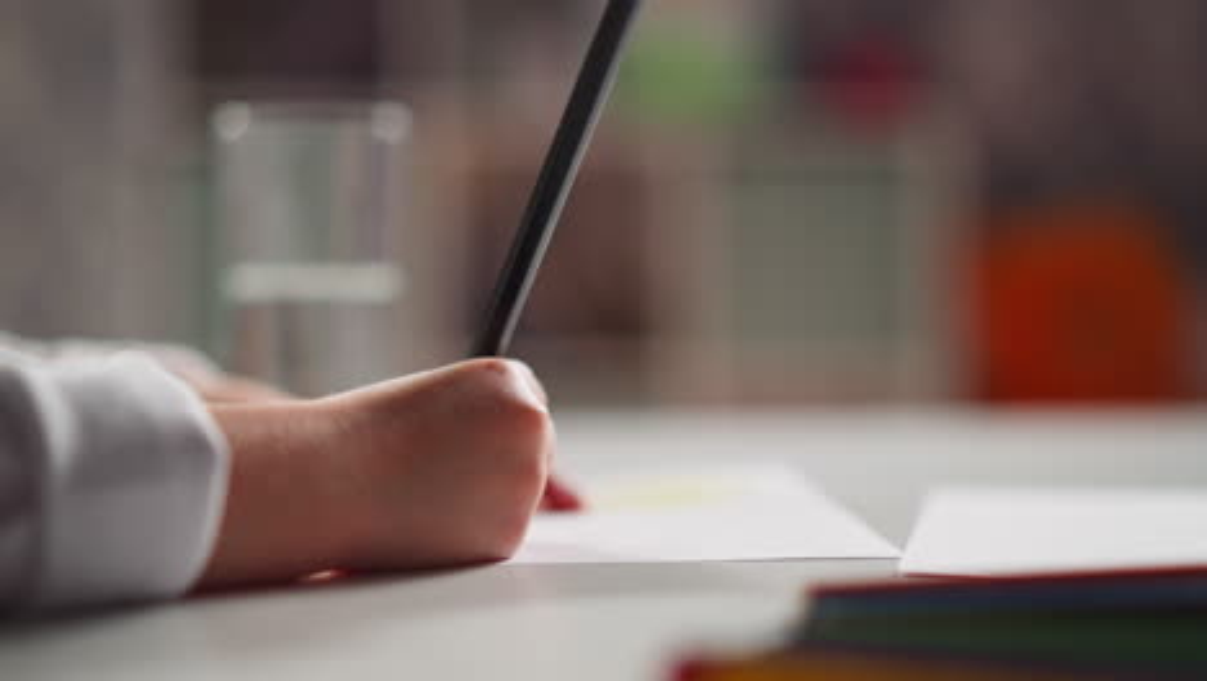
8 cm: is the white cuff at column 122, row 483 wider than that? Reply YES or NO.
Answer: NO
Tell me how wide the glass of water on table at column 310, row 241 is.
Answer: 7.1 cm
